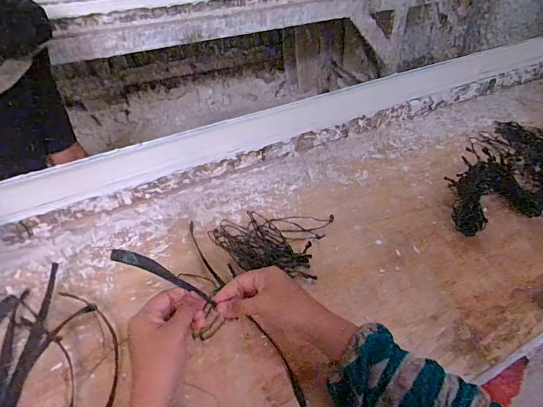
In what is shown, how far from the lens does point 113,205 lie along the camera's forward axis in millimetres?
668

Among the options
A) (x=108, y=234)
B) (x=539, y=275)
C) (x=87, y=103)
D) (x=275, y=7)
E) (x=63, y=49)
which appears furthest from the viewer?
(x=87, y=103)

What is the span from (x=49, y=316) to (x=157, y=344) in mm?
206

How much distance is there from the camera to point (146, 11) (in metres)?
1.352

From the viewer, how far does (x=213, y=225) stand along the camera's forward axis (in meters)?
0.628

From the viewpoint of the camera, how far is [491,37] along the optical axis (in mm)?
1838

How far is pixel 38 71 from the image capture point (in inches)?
44.69

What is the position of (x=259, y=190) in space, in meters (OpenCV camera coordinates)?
(-0.019, -0.023, 0.693)

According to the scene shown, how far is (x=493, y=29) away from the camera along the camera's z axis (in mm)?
1809

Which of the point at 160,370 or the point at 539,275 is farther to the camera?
the point at 539,275

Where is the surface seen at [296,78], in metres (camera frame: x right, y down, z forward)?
(0.170, -0.807, 2.545)

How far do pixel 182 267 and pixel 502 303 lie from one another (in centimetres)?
44.7

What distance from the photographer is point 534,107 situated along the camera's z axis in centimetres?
87.1

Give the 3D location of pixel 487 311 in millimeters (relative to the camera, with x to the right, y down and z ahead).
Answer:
(290, 145, 504)

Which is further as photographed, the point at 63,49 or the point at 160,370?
the point at 63,49

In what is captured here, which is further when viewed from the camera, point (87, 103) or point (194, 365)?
point (87, 103)

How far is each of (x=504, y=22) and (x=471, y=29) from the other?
0.187 meters

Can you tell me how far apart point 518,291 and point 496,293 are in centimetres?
3.2

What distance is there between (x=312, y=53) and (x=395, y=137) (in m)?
1.766

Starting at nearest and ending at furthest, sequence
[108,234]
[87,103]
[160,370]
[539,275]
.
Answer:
[160,370] < [539,275] < [108,234] < [87,103]

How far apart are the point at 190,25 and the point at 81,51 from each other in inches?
13.73

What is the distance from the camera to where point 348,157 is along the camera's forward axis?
2.457 ft

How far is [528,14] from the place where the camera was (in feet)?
5.262
